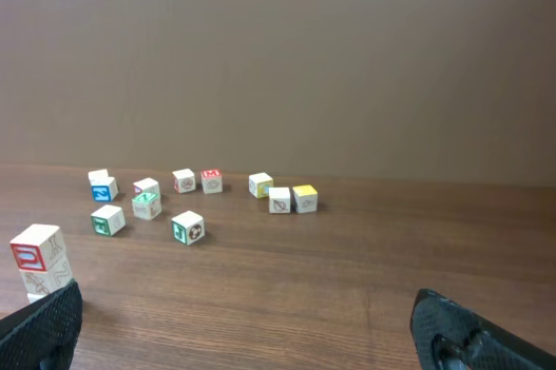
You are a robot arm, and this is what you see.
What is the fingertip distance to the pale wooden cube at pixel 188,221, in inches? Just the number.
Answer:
14.0
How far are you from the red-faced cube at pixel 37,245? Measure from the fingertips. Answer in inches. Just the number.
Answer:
10.7
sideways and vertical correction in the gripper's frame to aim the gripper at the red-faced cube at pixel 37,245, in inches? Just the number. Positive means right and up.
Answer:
[-7.2, -4.1]
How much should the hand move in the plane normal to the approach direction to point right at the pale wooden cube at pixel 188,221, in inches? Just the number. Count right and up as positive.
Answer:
[-3.1, -6.4]
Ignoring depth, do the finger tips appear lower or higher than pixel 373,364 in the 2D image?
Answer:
higher
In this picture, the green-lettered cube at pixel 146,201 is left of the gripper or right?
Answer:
left
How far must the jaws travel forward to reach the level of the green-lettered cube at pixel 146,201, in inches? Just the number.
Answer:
14.3
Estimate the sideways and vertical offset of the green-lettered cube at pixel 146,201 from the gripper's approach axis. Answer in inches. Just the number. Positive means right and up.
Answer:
[-5.8, -6.5]
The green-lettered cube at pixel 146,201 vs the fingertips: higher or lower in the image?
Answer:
higher
